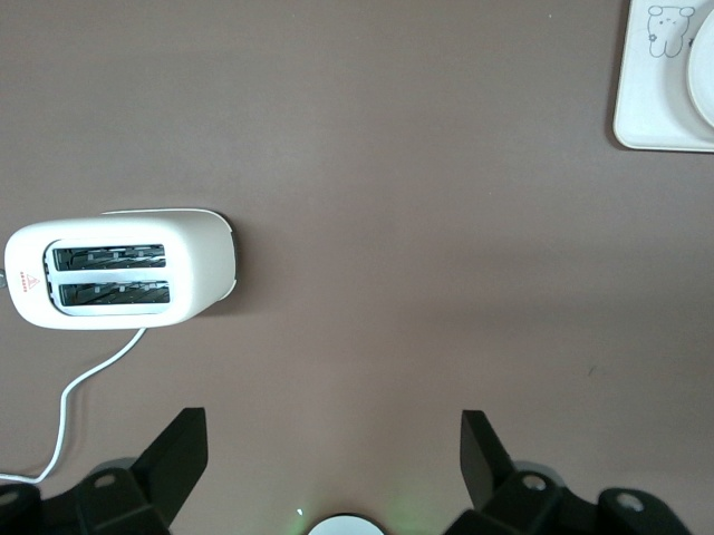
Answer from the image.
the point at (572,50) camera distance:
23 in
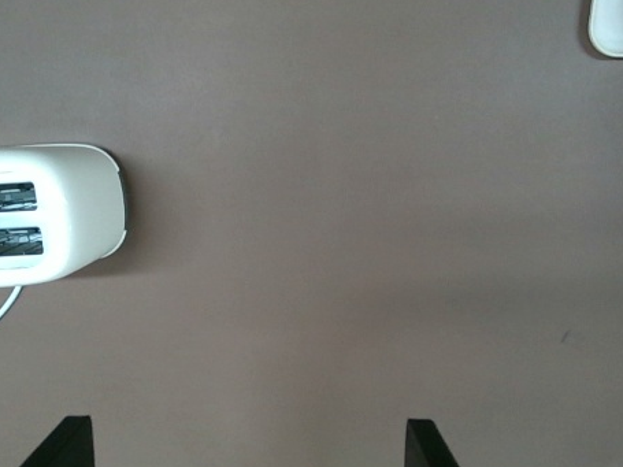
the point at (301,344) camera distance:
26 in
